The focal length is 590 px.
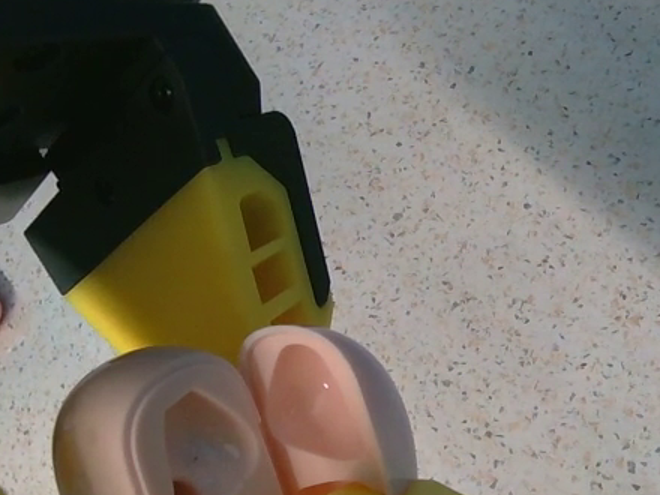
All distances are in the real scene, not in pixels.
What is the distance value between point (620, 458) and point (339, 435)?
0.191m

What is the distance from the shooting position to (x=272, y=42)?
358 millimetres

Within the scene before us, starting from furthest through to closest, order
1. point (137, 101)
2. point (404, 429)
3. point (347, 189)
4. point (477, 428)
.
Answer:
point (347, 189) > point (477, 428) > point (137, 101) > point (404, 429)

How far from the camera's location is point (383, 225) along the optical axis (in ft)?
0.968

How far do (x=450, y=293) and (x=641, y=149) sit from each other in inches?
4.22

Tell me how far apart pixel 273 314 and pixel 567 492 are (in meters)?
0.181

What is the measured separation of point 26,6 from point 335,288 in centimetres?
22.1

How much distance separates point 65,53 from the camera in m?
0.091

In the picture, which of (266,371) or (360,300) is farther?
(360,300)

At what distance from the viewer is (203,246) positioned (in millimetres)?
105

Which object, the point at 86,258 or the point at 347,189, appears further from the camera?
the point at 347,189

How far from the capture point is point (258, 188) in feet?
0.363

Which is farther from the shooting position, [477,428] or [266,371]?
[477,428]

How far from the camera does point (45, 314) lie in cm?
36.8

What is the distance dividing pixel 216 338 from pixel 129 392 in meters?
0.033

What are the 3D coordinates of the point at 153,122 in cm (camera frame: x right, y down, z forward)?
(-3.0, -2.1, 10.5)

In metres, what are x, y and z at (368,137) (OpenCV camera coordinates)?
(0.021, -0.057, 0.314)

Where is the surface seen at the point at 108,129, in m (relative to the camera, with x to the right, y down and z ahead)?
(-0.039, -0.021, 0.111)

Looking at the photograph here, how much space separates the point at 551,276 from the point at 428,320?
59 mm

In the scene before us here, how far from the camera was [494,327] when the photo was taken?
0.845 feet

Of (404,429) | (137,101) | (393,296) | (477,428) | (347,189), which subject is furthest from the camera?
(347,189)

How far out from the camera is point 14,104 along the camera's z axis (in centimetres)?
9.7

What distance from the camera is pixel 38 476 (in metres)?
0.336
